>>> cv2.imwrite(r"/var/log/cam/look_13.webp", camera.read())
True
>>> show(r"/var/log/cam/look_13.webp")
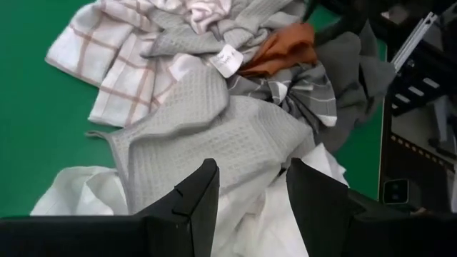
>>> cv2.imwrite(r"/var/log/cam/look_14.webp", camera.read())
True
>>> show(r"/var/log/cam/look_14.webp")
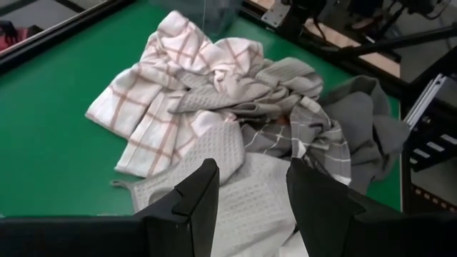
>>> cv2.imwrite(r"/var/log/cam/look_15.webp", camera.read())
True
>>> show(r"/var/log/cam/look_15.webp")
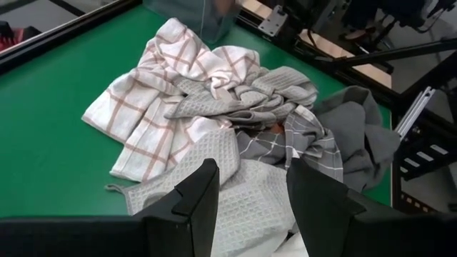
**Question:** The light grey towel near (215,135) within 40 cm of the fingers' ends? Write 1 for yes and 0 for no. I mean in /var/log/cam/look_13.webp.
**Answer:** 1

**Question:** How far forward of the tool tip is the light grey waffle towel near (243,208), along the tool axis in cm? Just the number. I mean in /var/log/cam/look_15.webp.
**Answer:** 13.0

